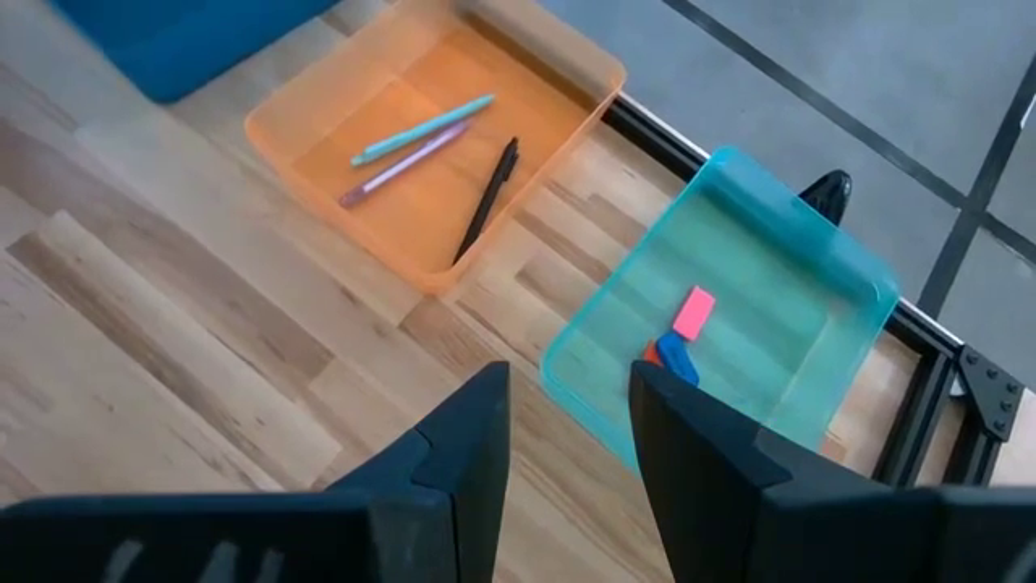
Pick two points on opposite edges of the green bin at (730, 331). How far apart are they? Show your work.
Actual size ≈ 19.8 cm
Edge pixels: (630, 256), (826, 424)
Apparent size = √((826 − 630)² + (424 − 256)²) = 258 px
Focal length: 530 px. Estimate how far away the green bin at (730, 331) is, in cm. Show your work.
Depth = focal length × actual size / apparent size = 530 × 19.8 / 258 = 40.7 cm
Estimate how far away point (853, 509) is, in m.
0.04
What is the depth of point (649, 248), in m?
0.47
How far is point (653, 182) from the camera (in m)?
0.49
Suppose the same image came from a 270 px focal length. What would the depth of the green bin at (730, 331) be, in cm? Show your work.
Depth = focal length × actual size / apparent size = 270 × 19.8 / 258 = 20.7 cm
